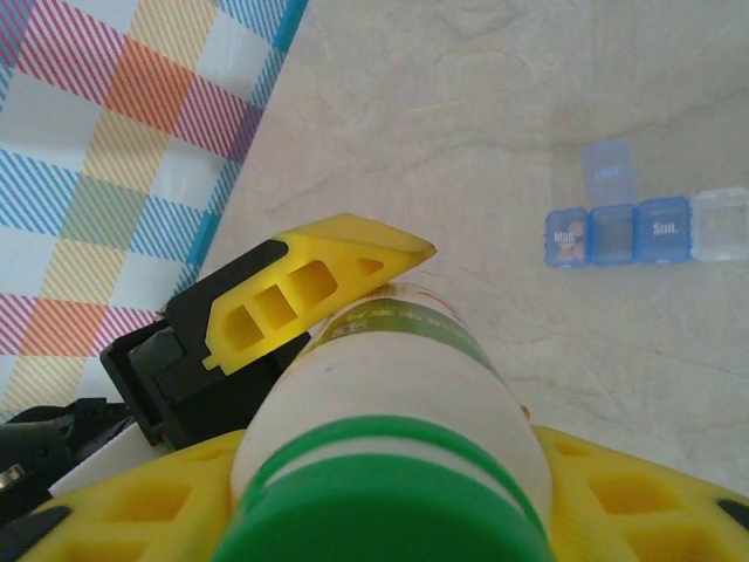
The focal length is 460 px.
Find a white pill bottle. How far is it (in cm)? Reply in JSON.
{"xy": [391, 447], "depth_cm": 5.4}
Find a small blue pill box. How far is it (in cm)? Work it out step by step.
Pixel: (664, 237)
Edge pixels: (662, 198), (662, 262)
Span in pixels = 262 − 198 = 64 px
True span ≈ 4.0 cm
Distance from the camera = focal length × true span ÷ span in pixels = 460 × 4.0 ÷ 64 = 28.8 cm
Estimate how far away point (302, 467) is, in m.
0.054
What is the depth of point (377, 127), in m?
0.476
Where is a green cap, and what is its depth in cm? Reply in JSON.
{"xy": [368, 506], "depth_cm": 4.6}
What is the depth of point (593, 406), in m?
0.305
